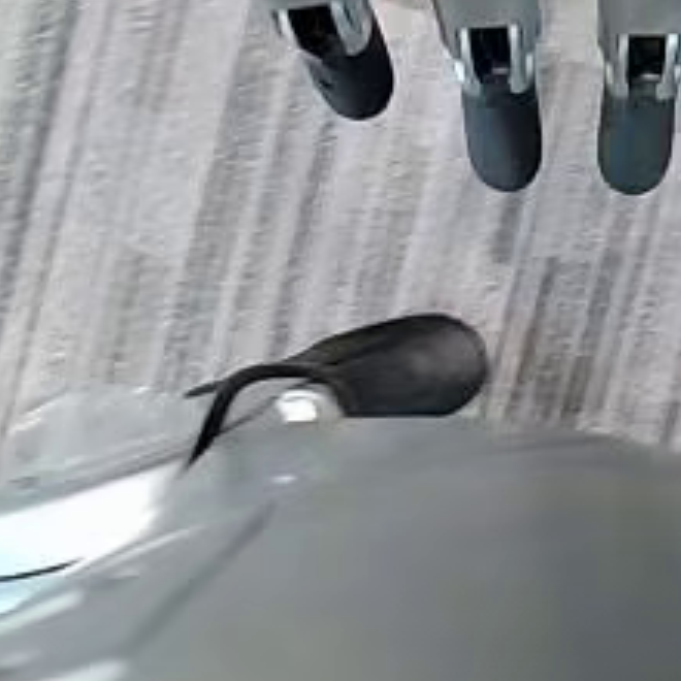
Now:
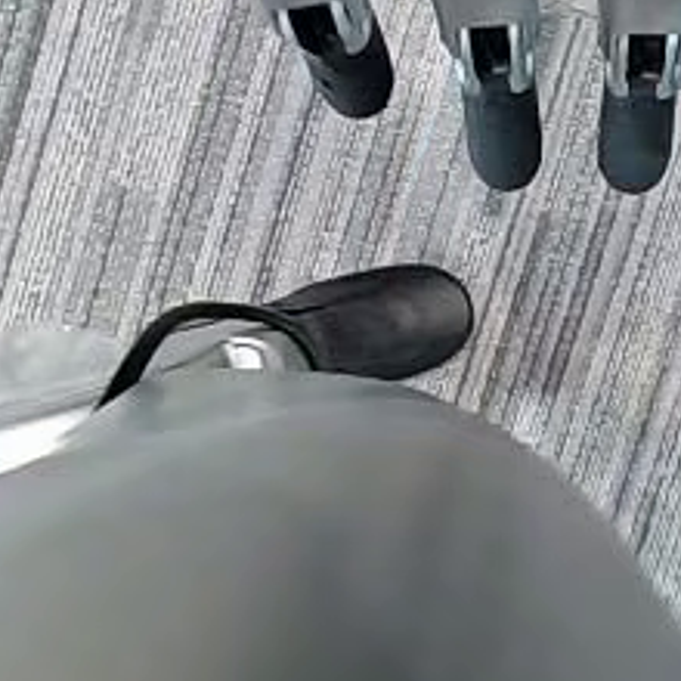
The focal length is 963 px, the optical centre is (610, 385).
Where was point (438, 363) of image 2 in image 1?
[455, 408]
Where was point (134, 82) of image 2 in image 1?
[146, 151]
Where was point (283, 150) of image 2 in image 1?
[293, 210]
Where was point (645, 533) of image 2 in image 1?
hidden
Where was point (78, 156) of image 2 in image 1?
[94, 225]
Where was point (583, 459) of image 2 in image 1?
hidden
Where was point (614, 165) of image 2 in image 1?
on the gripper
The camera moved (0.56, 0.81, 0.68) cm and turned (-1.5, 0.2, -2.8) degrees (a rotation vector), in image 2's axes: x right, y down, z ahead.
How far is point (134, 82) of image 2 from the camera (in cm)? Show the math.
Match in image 1: (146, 151)
Lens distortion: small
Corrected for the turn = (146, 151) rotated by (1.5, -0.2, 2.8) degrees = (151, 101)
Disparity in y = 101 − 82 = 19 px
Pixels from centre = 101 − 385 = -284 px
Depth = (focal length × move down − pixels from centre × move ahead) ÷ disparity = (963 × 0.81 − (-284) × 0.68) ÷ 19 = (780.03 − (-193.12)) ÷ 19 = 973.15 ÷ 19 = 51.2 cm
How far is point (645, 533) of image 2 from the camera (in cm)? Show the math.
Match in image 1: hidden, so can't triangulate
Depth ≈ 59.3 cm
